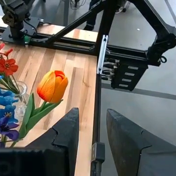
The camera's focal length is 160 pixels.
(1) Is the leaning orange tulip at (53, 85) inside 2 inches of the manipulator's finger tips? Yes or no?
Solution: no
